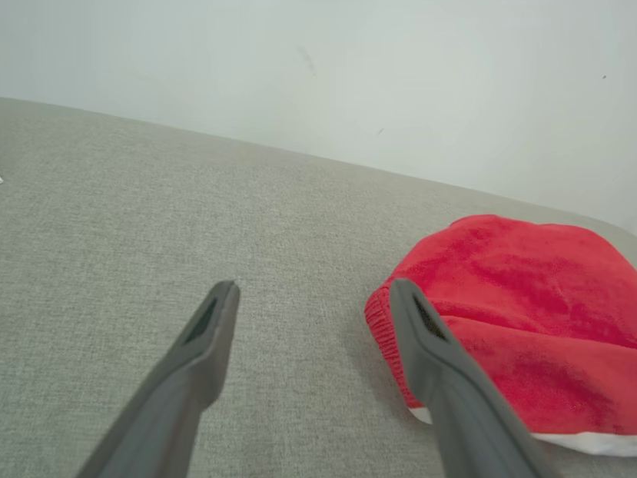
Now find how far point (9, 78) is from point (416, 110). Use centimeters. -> 64 centimeters
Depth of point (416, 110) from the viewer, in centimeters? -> 66 centimeters
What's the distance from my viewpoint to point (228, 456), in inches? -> 6 inches
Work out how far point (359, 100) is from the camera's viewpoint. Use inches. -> 25 inches
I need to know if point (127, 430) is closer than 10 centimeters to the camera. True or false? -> true
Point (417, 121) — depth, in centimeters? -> 68 centimeters
